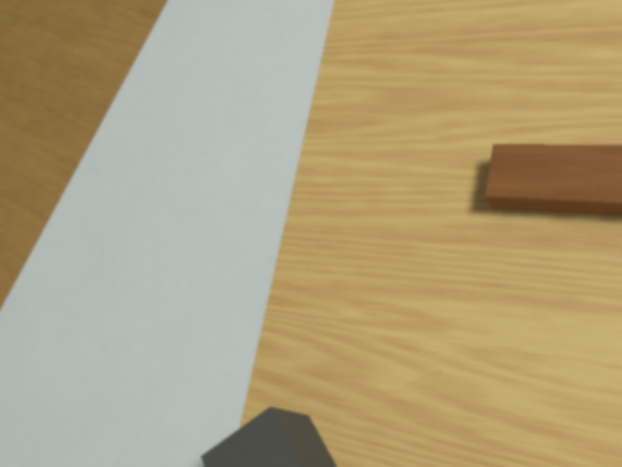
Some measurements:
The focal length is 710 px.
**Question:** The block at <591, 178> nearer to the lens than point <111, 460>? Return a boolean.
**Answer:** true

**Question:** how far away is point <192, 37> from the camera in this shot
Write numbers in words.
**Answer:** fifty centimetres

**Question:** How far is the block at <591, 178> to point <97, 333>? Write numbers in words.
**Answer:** thirty centimetres

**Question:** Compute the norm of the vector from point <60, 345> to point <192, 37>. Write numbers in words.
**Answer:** twenty-three centimetres

